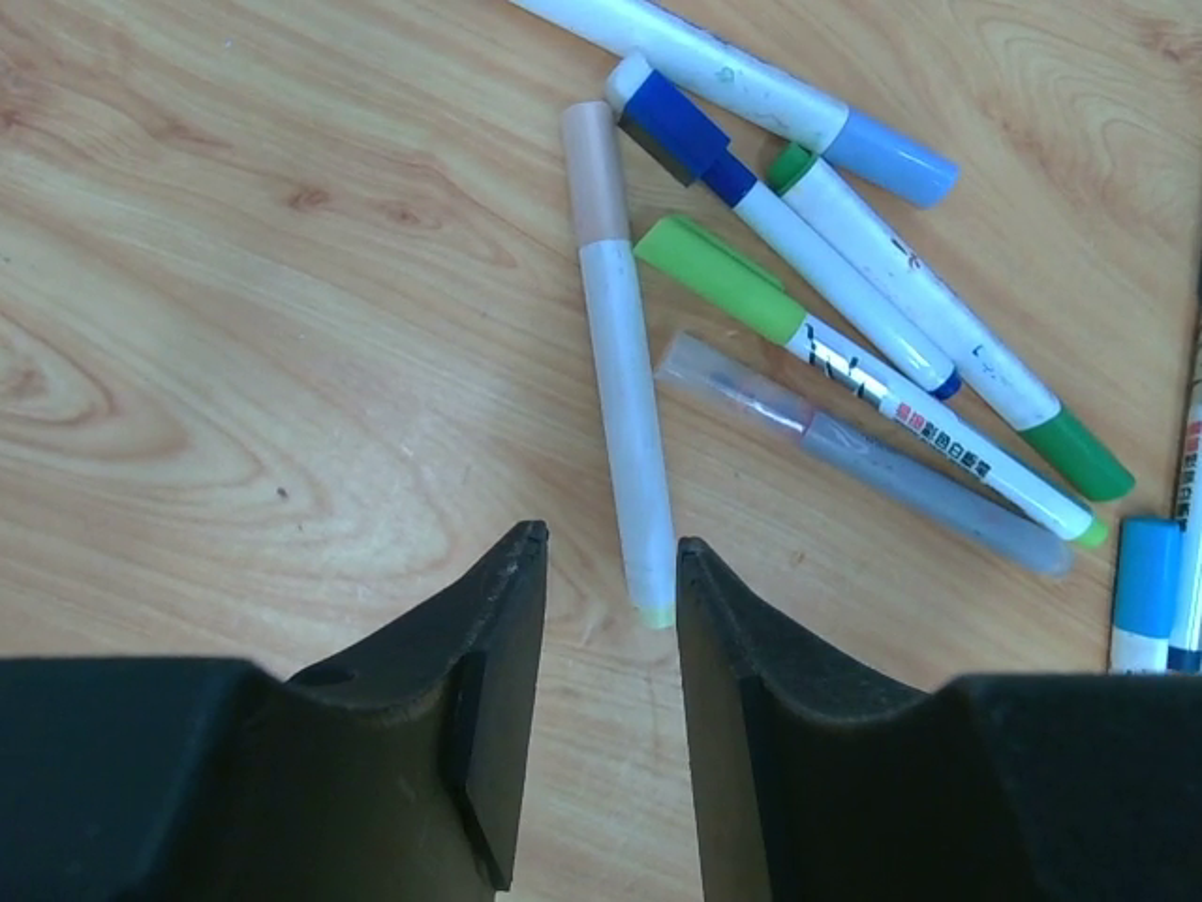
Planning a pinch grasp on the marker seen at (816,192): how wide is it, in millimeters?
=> 10 millimeters.
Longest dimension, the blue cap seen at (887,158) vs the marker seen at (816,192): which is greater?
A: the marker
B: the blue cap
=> A
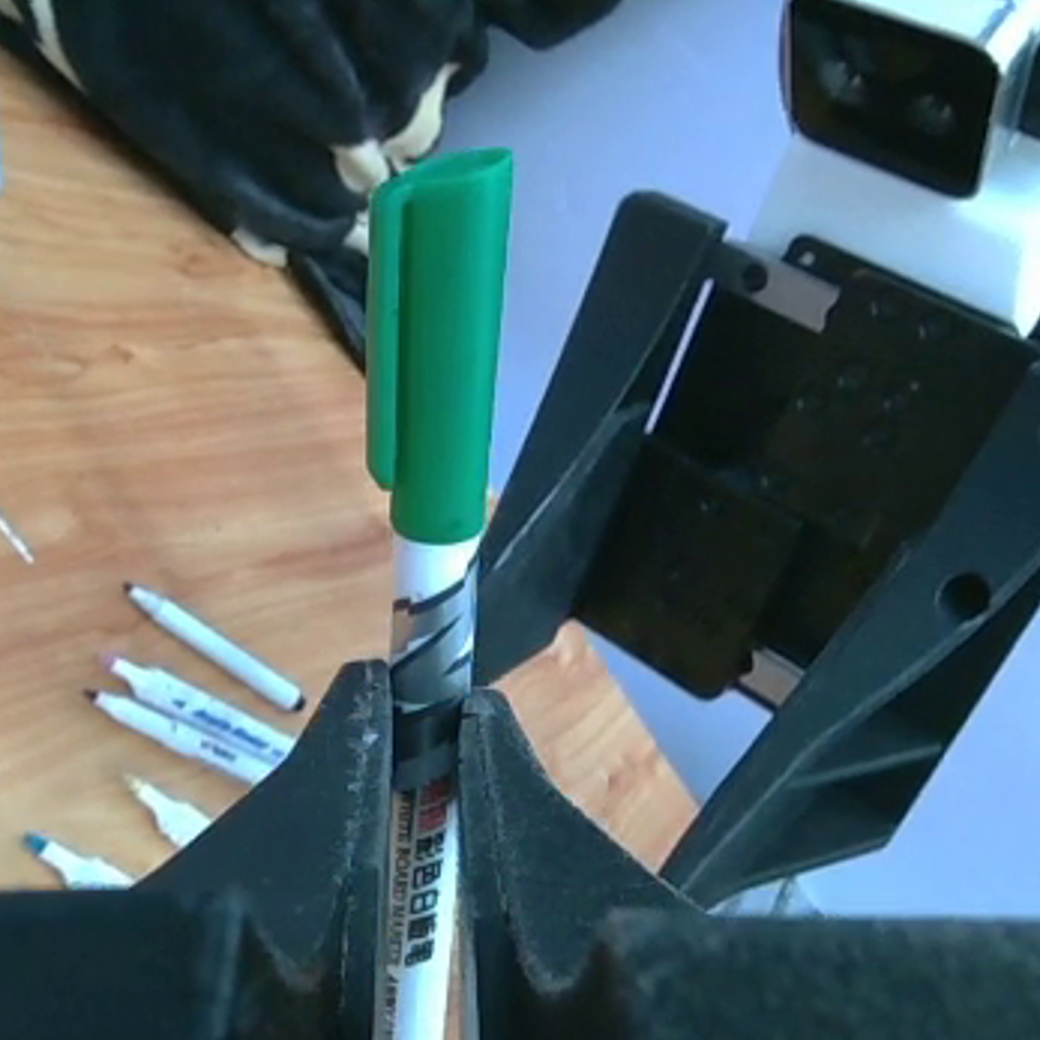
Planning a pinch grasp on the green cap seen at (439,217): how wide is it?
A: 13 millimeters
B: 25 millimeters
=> A
